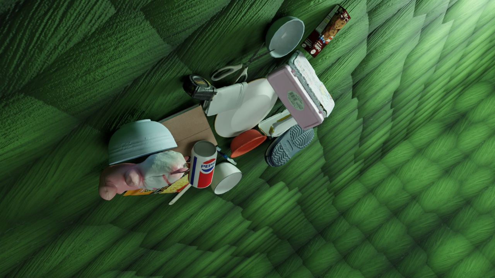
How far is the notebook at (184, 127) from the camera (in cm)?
93.0
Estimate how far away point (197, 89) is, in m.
0.772
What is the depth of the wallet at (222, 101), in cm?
89.7
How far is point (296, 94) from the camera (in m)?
0.952
